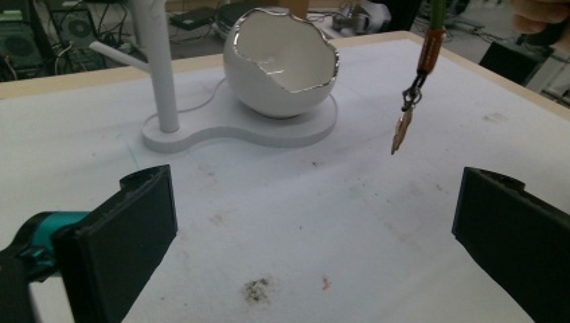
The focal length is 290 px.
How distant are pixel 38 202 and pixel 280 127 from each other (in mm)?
244

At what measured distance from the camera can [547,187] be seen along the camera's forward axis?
14.39 inches

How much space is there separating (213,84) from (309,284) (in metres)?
0.307

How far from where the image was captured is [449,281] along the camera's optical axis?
25.1 centimetres

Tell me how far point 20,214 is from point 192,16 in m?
2.283

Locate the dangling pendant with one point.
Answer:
(402,128)

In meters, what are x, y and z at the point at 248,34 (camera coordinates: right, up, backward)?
(-0.044, 0.150, -0.342)

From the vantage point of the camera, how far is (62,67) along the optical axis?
1340mm

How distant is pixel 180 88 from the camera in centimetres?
40.1

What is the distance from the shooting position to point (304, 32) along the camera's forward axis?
369 millimetres

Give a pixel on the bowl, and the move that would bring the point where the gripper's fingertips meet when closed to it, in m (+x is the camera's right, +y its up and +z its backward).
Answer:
(282,63), offset (-0.013, 0.137, -0.273)

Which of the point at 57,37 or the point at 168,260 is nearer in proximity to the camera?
the point at 168,260

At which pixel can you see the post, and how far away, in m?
(157,69), 0.270 m

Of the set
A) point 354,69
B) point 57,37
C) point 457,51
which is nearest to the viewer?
point 354,69

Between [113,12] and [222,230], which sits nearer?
[222,230]

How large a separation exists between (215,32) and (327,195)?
216.8cm

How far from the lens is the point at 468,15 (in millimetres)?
3511

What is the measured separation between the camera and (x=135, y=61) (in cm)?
25.9

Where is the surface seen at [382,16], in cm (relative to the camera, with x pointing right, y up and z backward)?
(74.4, 110.7, -222.0)

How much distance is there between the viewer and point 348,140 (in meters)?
0.376
